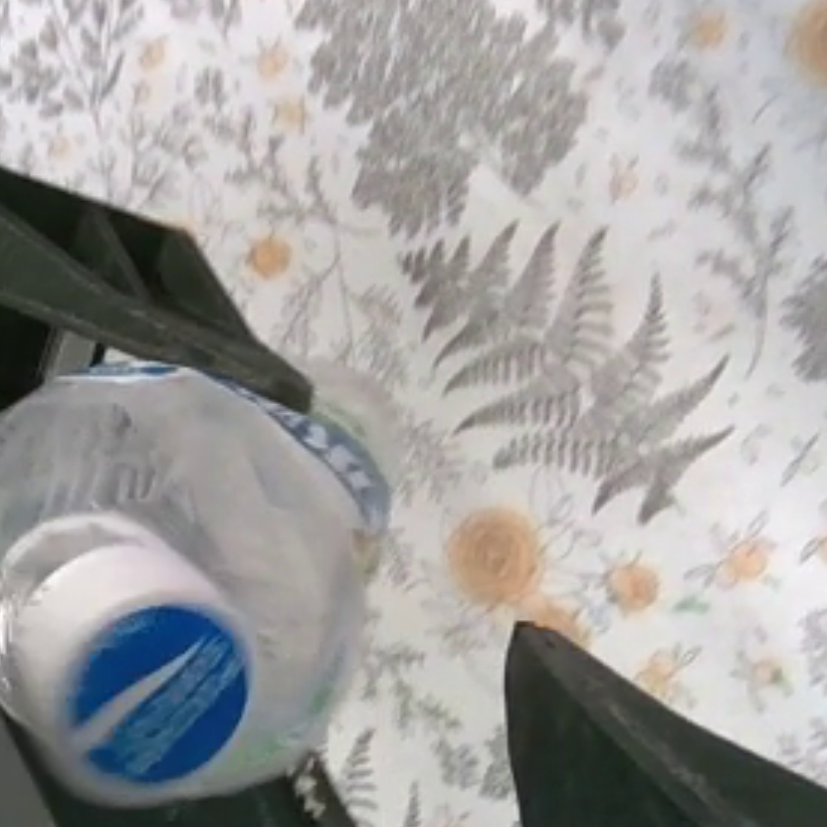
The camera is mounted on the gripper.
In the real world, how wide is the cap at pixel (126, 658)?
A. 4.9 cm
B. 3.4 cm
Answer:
B.
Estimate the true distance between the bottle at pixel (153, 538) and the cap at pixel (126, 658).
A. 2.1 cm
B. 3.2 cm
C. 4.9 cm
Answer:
A.
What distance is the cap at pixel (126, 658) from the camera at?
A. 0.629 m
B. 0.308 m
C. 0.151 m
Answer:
C.
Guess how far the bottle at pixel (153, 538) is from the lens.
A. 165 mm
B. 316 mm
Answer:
A.
